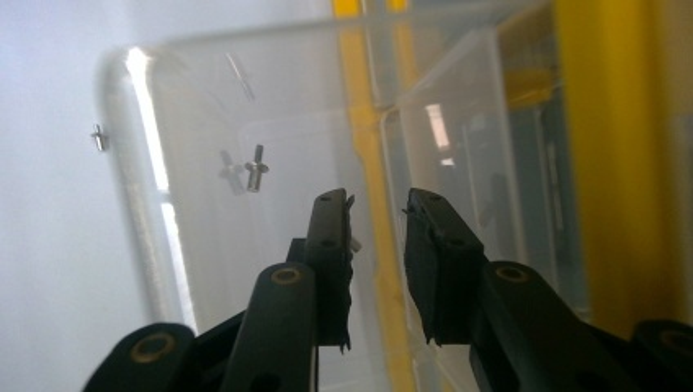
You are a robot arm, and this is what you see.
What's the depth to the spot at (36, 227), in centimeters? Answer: ~24.1 cm
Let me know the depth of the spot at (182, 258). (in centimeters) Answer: ~25.5 cm
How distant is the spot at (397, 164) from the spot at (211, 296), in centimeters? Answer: ~16.4 cm
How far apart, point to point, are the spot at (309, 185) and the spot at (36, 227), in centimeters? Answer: ~18.8 cm
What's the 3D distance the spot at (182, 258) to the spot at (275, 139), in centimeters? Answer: ~10.9 cm
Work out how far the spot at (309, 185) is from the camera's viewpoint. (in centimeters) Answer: ~26.4 cm
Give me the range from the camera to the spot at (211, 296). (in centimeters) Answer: ~25.8 cm
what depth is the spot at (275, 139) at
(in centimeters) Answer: ~25.9 cm
